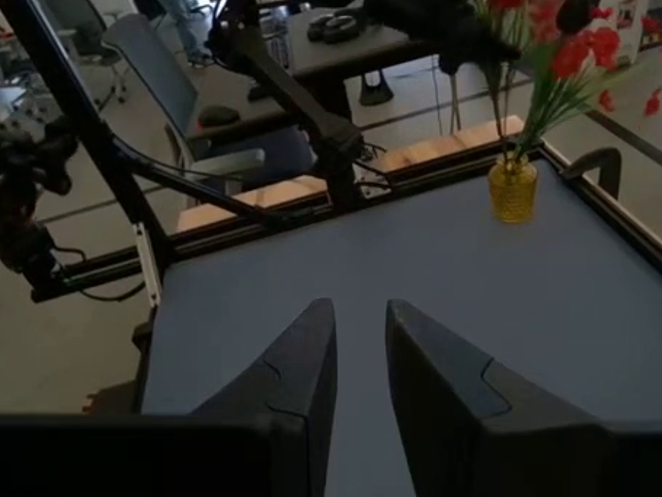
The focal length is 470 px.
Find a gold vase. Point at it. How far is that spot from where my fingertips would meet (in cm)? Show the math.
Where the fingertips would meet: at (364, 318), depth ≈ 10.9 cm
Gold vase: at (512, 174), depth ≈ 72.3 cm
Ahead = object depth - fingertip depth = 72.3 - 10.9 = 61.4 cm
Right of the fingertips ≈ 28.7 cm
Down from the fingertips ≈ -11.5 cm
Total distance = sqrt(ahead^2 + right^2 + down^2) = sqrt(61.4^2 + 28.7^2 + (-11.5)^2) = 68.7 cm
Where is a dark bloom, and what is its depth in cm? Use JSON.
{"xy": [573, 16], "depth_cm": 56.9}
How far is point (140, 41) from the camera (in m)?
1.597
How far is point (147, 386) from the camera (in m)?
0.679
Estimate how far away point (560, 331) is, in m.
0.587
